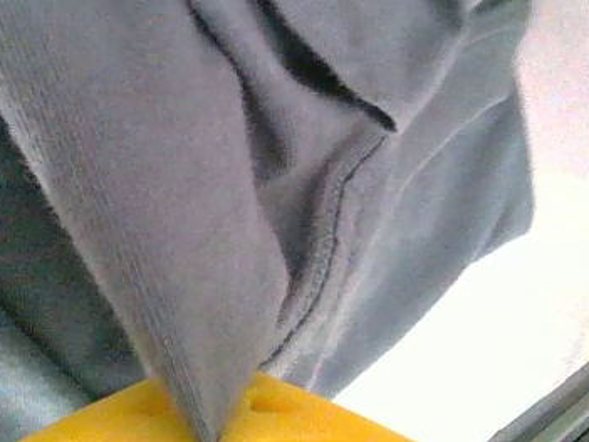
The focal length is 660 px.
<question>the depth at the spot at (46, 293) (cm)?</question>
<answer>11.6</answer>
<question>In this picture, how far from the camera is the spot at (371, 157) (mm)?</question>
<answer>159</answer>
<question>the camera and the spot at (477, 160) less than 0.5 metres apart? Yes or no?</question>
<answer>yes</answer>
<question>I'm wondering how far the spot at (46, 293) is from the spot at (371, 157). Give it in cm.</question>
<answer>8.1</answer>
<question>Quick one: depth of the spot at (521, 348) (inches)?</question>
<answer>13.7</answer>
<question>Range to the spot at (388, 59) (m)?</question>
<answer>0.146</answer>
